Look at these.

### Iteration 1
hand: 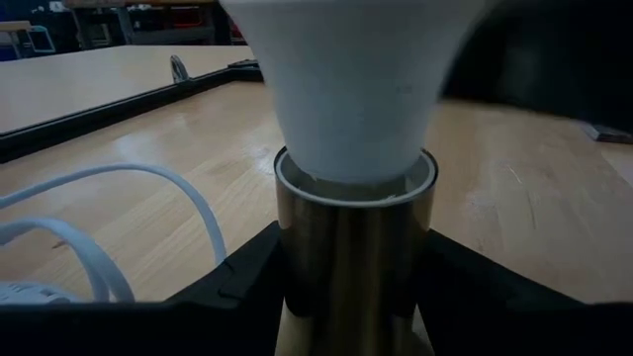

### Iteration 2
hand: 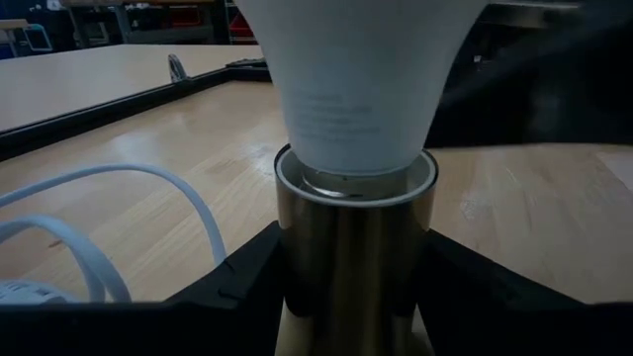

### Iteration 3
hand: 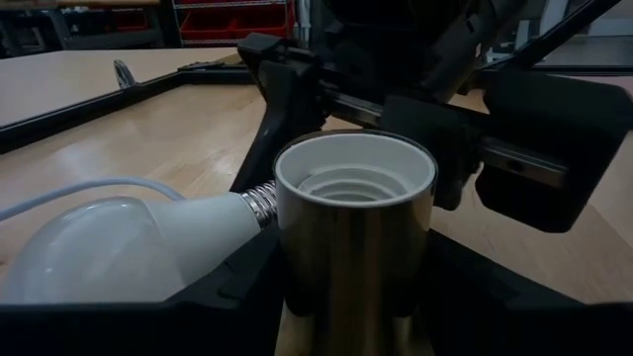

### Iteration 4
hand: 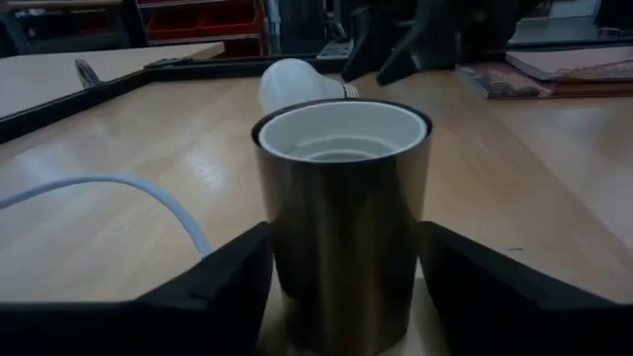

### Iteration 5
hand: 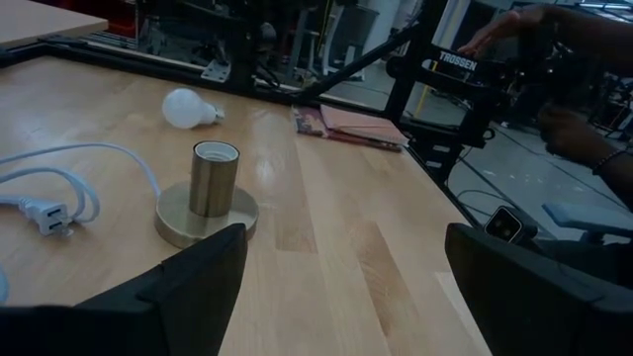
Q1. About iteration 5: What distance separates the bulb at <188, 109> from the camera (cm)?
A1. 46.9 cm

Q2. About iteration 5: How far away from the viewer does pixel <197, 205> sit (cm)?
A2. 30.7 cm

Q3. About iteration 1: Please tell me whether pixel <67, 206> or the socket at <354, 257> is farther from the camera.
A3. pixel <67, 206>

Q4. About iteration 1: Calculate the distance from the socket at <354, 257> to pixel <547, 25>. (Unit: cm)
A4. 8.2 cm

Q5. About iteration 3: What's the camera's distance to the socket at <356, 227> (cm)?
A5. 7.1 cm

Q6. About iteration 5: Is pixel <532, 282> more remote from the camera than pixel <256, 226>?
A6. no

